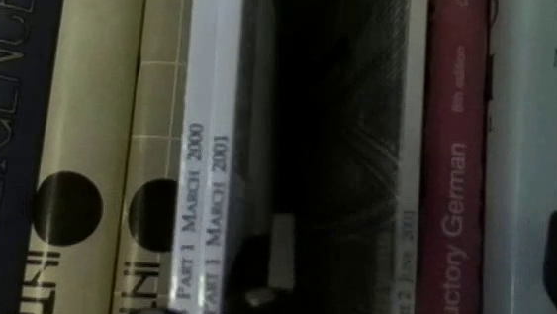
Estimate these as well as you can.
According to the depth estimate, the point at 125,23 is 9.1 in from the camera.
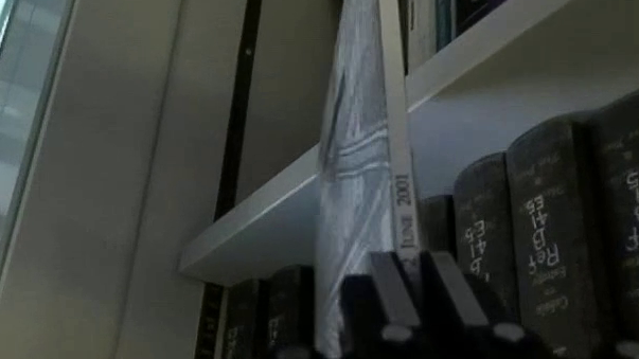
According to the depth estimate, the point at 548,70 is 13.7 in from the camera.
